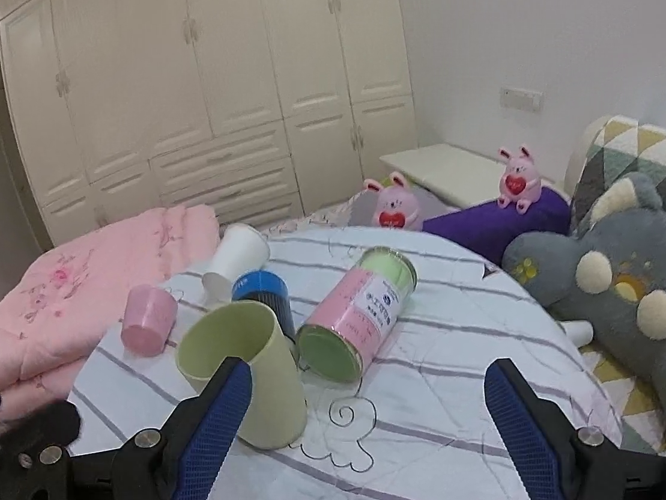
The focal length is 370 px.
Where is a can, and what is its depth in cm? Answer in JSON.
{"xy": [351, 323], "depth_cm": 29.6}
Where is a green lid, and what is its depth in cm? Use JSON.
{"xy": [324, 350], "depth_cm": 30.3}
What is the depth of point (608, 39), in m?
0.758
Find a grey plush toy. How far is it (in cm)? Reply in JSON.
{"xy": [648, 274], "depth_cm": 56.0}
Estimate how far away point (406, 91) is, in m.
2.023
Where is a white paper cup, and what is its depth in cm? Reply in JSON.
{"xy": [244, 250], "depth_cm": 45.9}
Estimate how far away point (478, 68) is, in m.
1.399
